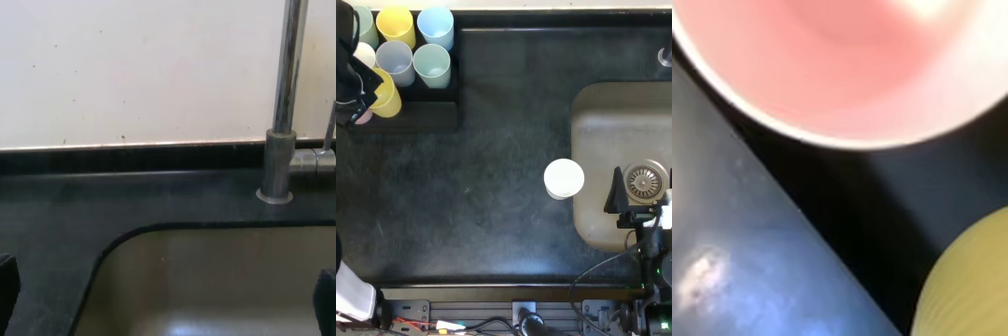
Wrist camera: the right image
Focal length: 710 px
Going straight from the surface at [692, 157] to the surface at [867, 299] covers 72 mm.
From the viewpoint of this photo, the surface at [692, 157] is 221 mm away.
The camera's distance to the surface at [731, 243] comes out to 226 mm.
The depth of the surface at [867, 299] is 231 mm.
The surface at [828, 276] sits 230 mm from the camera.
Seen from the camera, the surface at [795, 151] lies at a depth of 223 mm.
